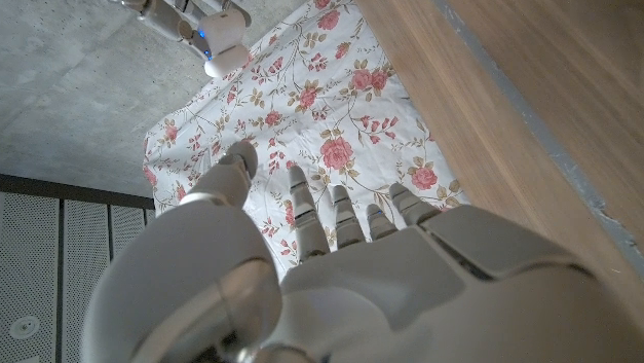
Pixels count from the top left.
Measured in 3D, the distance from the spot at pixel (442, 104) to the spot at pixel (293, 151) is thirty-eight centimetres.
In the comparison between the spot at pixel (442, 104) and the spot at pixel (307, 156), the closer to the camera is the spot at pixel (442, 104).
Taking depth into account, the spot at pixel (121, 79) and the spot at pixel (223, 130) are forty-six centimetres apart.
